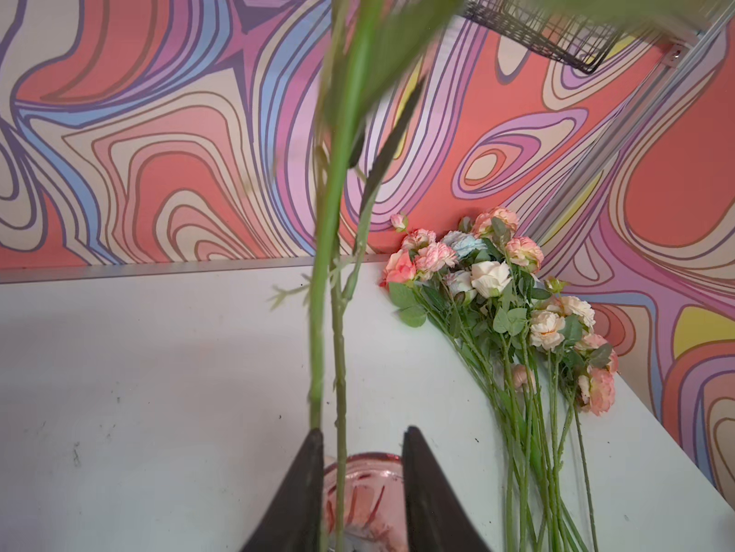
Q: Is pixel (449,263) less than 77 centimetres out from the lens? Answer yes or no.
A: yes
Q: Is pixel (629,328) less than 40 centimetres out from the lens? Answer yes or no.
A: no
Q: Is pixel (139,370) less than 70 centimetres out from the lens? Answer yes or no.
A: yes
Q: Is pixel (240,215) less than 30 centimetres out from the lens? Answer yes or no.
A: no
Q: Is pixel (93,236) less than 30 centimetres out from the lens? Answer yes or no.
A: no
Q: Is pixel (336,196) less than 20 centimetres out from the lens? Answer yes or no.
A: yes
